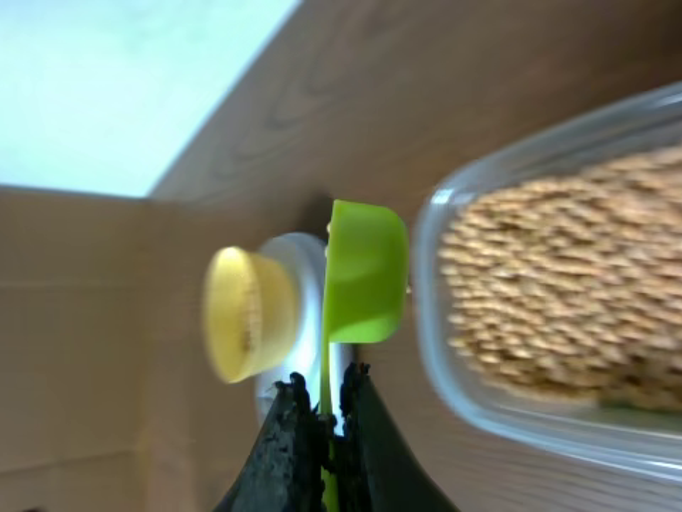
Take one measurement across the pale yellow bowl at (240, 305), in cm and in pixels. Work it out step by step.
Actual span ≈ 9.9 cm
Edge pixels: (250, 253), (250, 374)
Apparent span = 374 - 253 = 121 px
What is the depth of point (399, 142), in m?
0.36
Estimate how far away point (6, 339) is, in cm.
96.8
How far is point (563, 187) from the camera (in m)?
0.19
